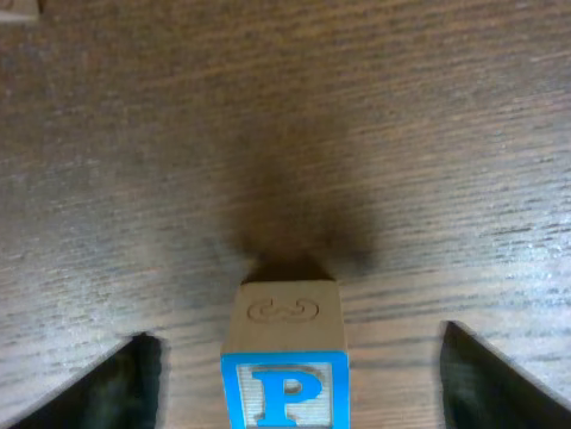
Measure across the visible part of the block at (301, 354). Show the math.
Actual span ≈ 2.9 cm
Opposite edges: (221, 354), (346, 354)
Apparent span = 346 - 221 = 125 px
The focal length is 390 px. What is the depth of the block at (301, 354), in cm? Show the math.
Distance = focal length · actual span / apparent span = 390 · 2.9 / 125 = 9.0 cm
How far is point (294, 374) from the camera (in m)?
0.090
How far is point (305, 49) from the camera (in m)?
0.094
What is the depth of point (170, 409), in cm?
13.9
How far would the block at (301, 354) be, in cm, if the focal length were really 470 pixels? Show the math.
Distance = focal length · actual span / apparent span = 470 · 2.9 / 125 = 10.9 cm
